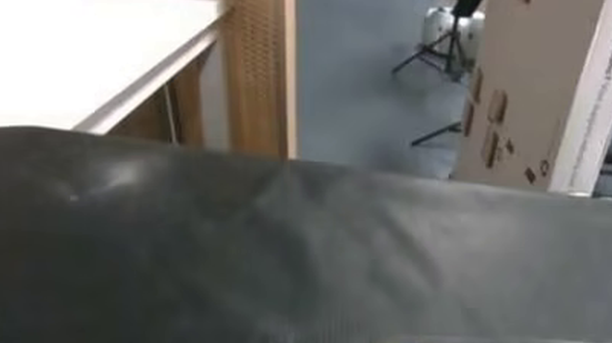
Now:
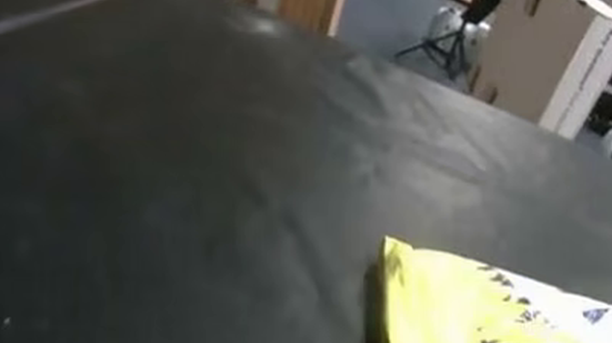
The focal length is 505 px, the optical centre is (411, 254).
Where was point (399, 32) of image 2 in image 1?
[391, 46]
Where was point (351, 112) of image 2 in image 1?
[255, 318]
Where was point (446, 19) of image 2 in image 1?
[437, 19]
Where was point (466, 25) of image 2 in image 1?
[459, 20]
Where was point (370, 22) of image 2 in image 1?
[359, 44]
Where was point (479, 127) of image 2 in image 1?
[489, 244]
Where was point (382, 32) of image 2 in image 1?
[374, 51]
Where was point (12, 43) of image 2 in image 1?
out of view
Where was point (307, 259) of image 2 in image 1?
out of view
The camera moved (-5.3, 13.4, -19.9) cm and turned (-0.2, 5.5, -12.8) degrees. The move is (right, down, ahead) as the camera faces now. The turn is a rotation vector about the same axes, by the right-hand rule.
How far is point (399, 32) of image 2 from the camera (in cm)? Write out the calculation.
Same point in image 1: (391, 46)
Lens distortion: small
Without the rotation = (391, 46) rotated by (0.2, -5.5, 12.8) degrees = (390, 38)
Shift in x = 390 - 399 = -9 px, too small to triangulate
Depth ≈ 358.8 cm
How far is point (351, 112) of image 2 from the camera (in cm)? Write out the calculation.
Same point in image 1: (255, 318)
Lens distortion: small
Without the rotation = (255, 318) rotated by (0.2, -5.5, 12.8) degrees = (190, 276)
Shift in y = 276 - 112 = 164 px
Pixels from centre = 276 - 254 = 22 px
Depth = (focal length * move down - pixels from centre * move ahead) / shift = (505 * 13.4 - 22 * (-19.9)) / 164 = (6767 - (-437.8)) / 164 = 7204.8 / 164 = 43.9 cm
